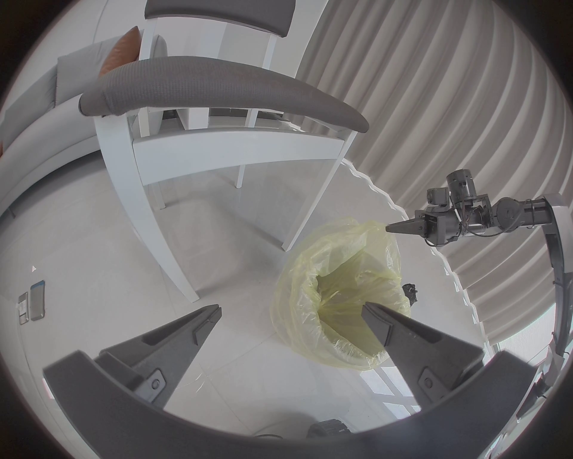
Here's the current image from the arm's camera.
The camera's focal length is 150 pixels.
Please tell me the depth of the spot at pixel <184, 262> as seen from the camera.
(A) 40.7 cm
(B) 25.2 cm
A
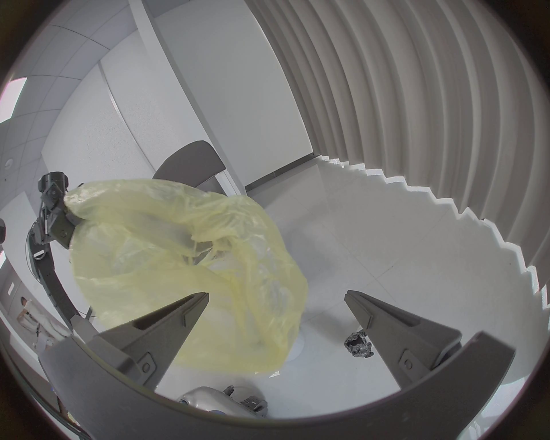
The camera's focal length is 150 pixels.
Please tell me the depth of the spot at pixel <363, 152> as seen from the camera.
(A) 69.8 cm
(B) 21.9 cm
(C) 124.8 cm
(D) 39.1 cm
C
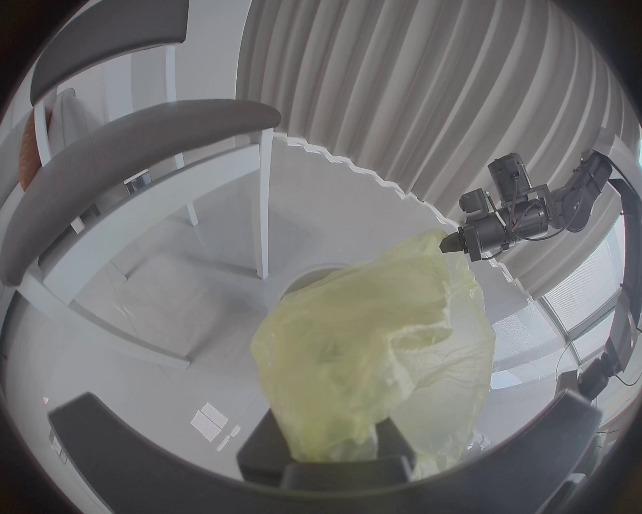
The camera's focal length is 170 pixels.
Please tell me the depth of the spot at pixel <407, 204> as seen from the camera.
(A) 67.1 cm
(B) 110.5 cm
B
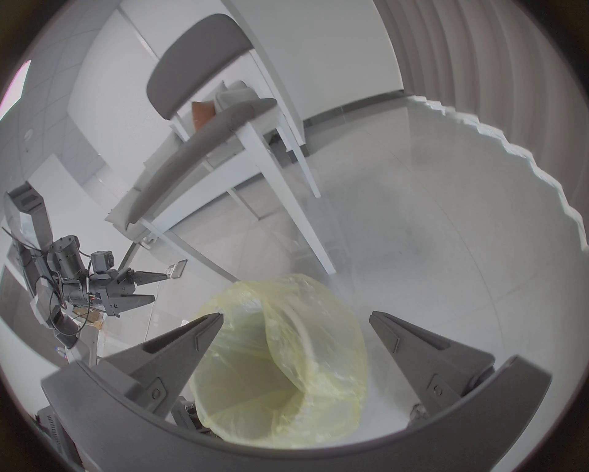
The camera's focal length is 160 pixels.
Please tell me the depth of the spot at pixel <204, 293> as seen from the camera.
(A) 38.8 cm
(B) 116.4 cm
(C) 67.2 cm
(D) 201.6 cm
C
